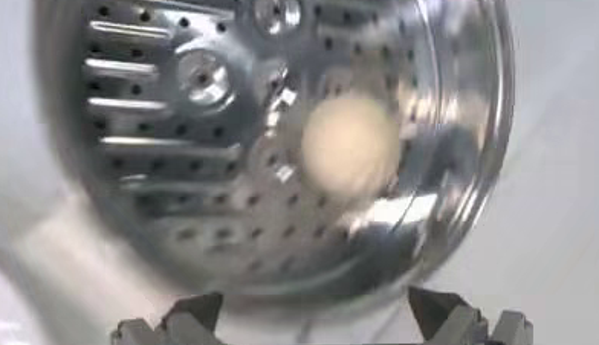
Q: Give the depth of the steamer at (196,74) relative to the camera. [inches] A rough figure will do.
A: It's roughly 13 inches from the lens.
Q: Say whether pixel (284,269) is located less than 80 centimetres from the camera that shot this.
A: yep
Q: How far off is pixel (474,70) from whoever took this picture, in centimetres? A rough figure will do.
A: 36 centimetres, roughly.
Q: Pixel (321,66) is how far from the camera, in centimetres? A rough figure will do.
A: I'd say 36 centimetres.
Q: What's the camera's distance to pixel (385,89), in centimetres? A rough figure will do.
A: Roughly 37 centimetres from the viewpoint.
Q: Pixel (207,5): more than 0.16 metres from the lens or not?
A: yep
